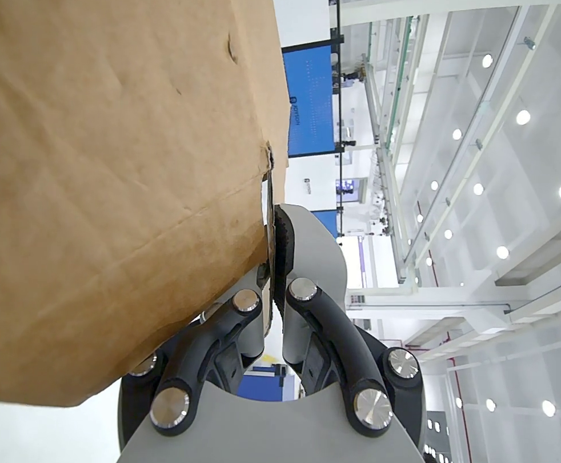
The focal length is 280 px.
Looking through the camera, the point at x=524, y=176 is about 4.22 m away.
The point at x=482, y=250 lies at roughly 5.27 m from the camera.
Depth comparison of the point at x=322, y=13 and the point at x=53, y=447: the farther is the point at x=322, y=13.
